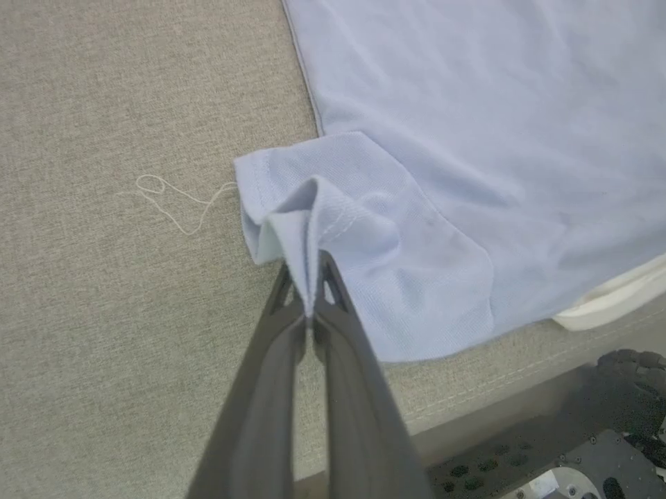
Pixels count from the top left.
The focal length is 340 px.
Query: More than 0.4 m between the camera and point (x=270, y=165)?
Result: no
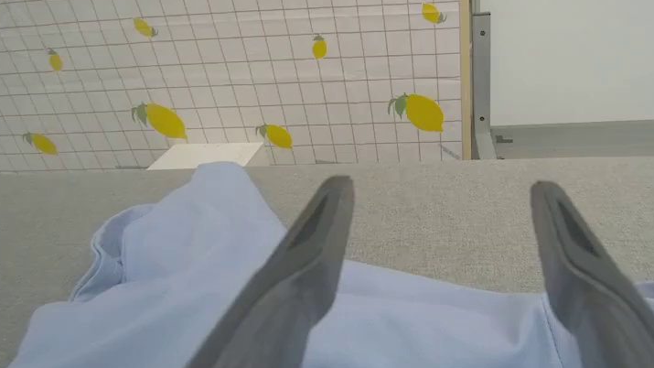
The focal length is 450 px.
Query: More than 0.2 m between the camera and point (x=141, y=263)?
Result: yes
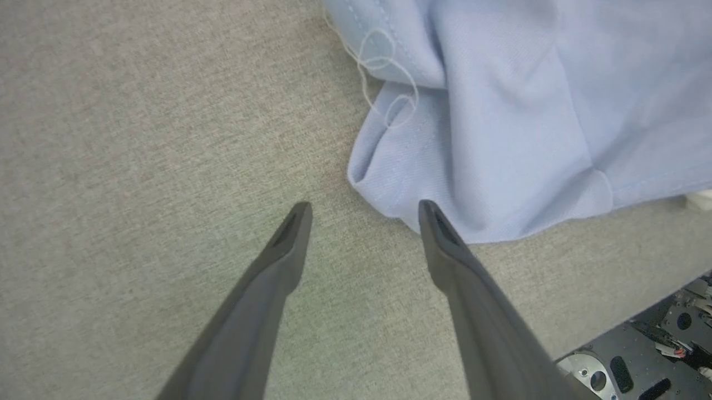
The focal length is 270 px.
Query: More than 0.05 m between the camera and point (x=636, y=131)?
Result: yes
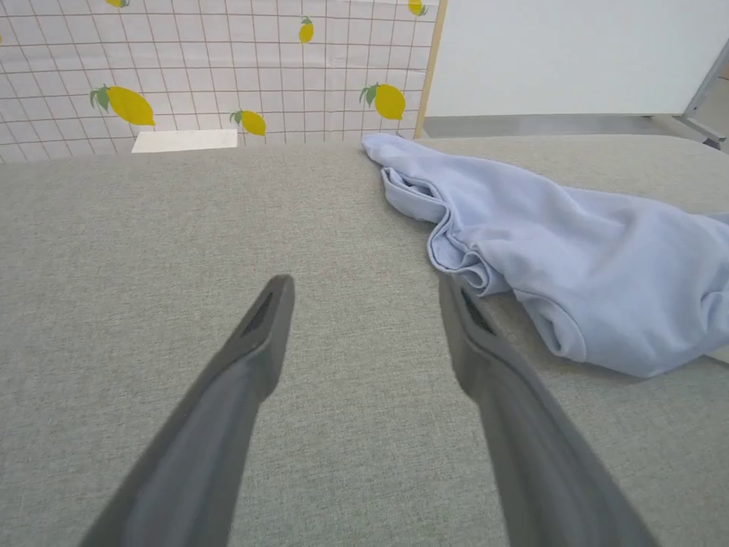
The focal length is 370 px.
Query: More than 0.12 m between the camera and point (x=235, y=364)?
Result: no
